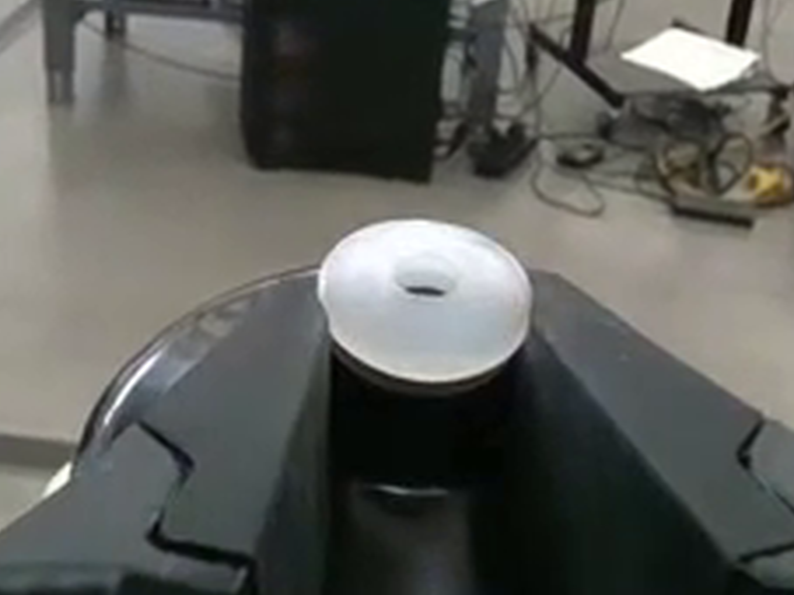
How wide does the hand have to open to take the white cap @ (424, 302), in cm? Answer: Roughly 1.8 centimetres
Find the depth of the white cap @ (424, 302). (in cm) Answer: Roughly 9.8 centimetres
